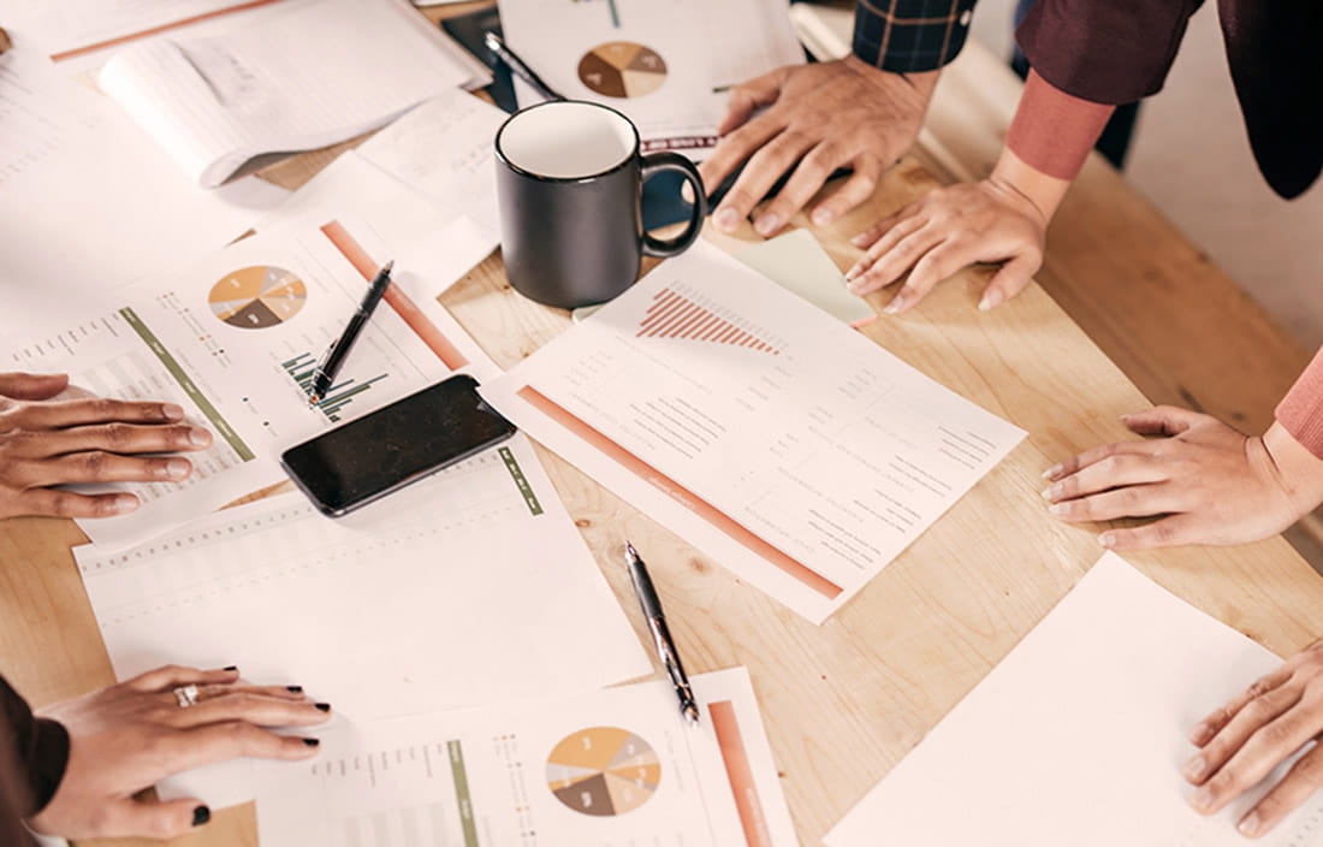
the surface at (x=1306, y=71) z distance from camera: 1.20 metres
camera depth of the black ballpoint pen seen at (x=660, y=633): 0.94 metres
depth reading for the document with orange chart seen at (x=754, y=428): 1.05 metres
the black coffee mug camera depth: 1.04 metres
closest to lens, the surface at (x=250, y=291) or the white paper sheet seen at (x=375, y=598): The white paper sheet seen at (x=375, y=598)
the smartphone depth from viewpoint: 1.02 metres
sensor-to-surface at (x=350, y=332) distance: 1.08 metres
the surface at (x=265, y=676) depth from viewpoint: 0.92 metres
